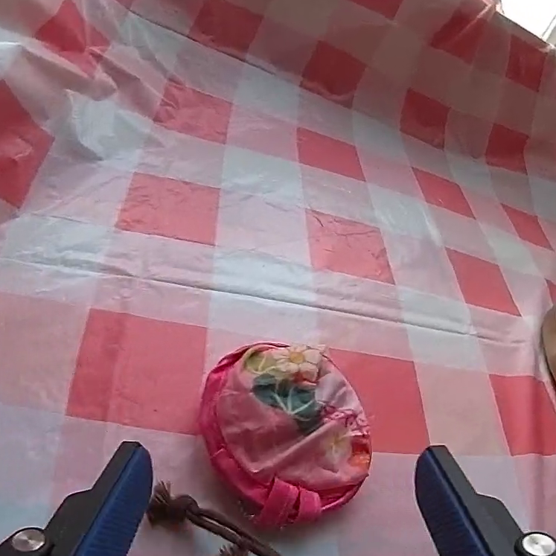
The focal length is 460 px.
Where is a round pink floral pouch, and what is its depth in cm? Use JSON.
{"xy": [286, 434], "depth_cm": 17.0}
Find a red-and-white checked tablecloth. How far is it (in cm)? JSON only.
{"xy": [141, 203], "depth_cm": 25.1}
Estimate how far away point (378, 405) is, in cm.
22.1
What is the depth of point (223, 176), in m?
0.291
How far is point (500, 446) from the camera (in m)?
0.230
